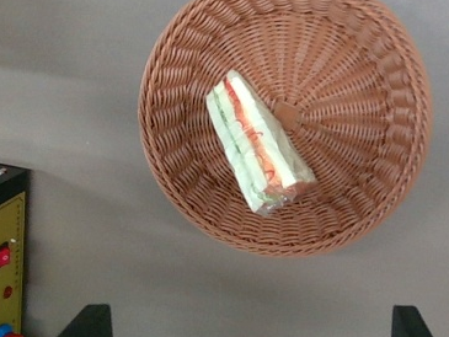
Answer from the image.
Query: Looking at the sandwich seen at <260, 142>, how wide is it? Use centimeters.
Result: 6.2 cm
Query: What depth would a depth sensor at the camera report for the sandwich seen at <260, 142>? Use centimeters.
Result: 44.2 cm
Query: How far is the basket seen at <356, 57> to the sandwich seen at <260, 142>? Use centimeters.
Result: 14.4 cm
